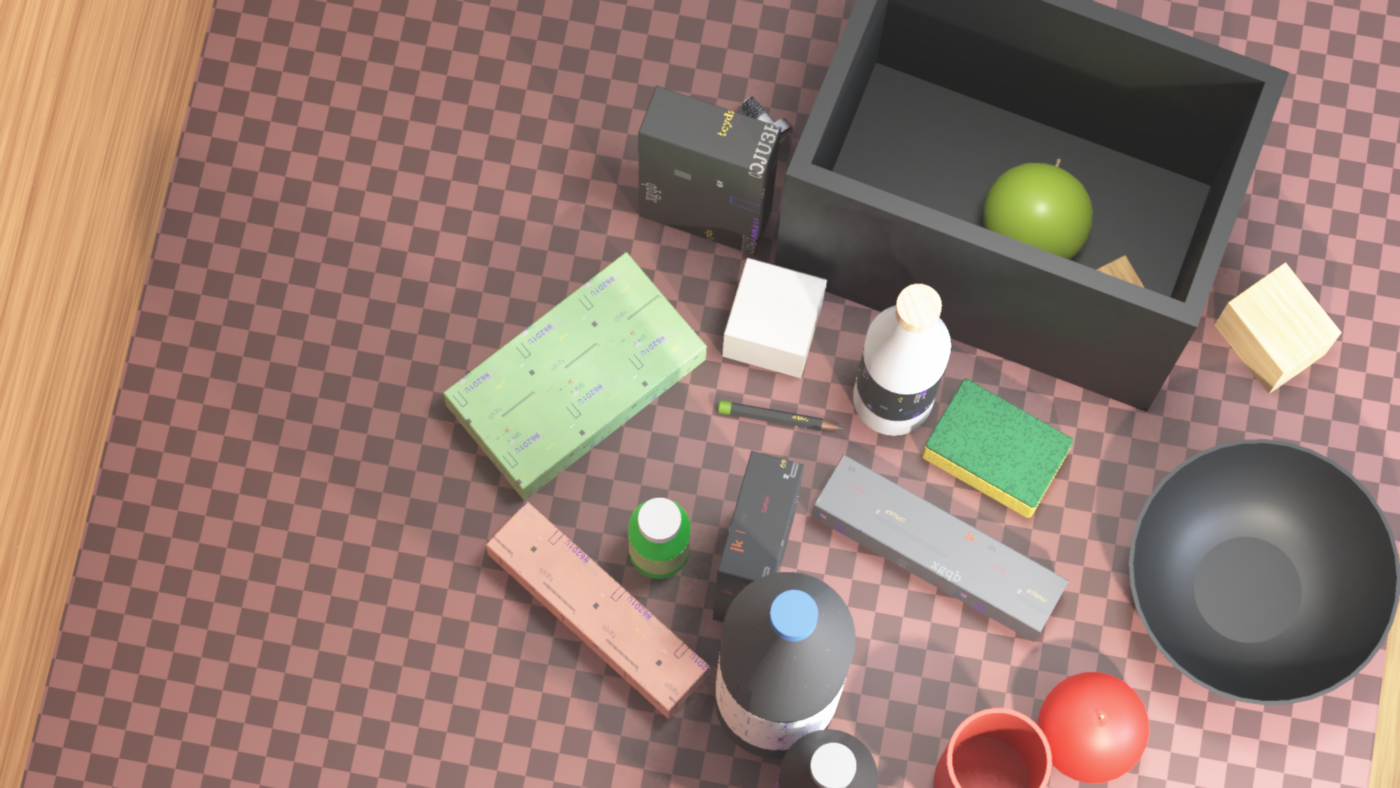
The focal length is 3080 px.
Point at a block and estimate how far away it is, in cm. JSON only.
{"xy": [773, 317], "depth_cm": 226.3}
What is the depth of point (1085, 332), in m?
2.197
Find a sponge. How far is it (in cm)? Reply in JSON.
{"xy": [997, 448], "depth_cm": 226.4}
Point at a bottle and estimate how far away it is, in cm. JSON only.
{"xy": [902, 363], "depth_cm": 215.1}
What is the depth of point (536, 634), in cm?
225.9
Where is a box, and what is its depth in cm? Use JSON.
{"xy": [706, 169], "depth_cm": 219.5}
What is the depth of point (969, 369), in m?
2.319
